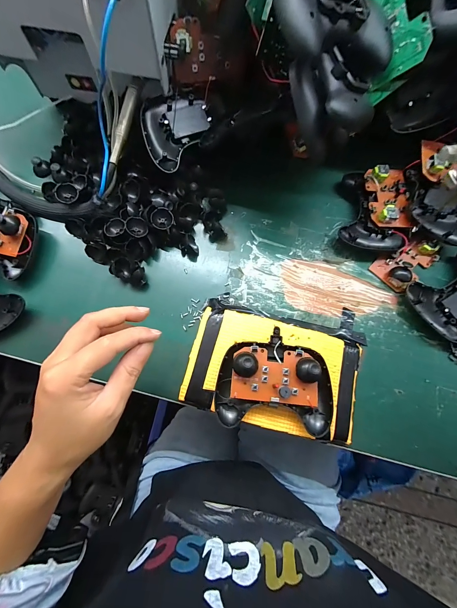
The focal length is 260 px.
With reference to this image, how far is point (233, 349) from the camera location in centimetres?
29.0

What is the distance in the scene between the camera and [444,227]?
0.360m

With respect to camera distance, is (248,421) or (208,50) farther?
(208,50)

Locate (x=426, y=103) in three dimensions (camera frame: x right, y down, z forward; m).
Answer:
(0.239, -0.243, 0.335)

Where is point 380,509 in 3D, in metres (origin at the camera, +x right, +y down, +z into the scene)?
(0.555, 0.756, 0.963)

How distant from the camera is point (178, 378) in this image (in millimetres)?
306

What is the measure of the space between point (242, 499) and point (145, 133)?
1.554ft

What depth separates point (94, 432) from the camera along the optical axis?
181 mm

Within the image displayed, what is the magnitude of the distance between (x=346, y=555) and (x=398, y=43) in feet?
1.509

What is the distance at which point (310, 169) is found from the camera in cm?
38.7

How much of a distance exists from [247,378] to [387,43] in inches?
13.56

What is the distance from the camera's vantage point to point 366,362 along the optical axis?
328 mm

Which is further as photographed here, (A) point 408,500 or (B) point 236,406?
(A) point 408,500

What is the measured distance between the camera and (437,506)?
37.94 inches

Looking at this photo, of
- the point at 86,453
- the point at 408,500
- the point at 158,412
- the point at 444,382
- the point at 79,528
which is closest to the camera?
the point at 86,453

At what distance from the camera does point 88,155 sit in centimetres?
37.7

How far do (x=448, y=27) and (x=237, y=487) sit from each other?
0.562m

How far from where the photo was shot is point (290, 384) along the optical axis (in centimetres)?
28.0

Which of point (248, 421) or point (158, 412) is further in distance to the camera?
point (158, 412)

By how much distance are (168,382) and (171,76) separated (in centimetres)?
38.2

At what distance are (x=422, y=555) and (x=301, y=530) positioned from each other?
117.8 centimetres

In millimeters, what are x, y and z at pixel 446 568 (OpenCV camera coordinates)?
(760, 930, 924)

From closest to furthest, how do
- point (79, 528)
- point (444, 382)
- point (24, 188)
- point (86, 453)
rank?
1. point (86, 453)
2. point (79, 528)
3. point (444, 382)
4. point (24, 188)
